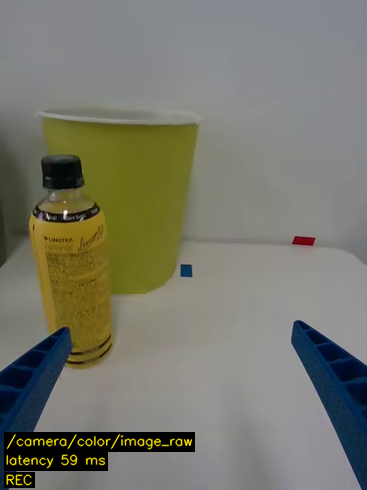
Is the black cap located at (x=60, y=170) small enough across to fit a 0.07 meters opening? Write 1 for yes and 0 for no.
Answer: 1
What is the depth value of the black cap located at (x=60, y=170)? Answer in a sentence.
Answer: The black cap located at (x=60, y=170) lies at roughly 0.226 meters from the camera.
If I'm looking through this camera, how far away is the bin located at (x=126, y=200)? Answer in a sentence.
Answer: The camera's distance to the bin located at (x=126, y=200) comes out to 0.347 meters.
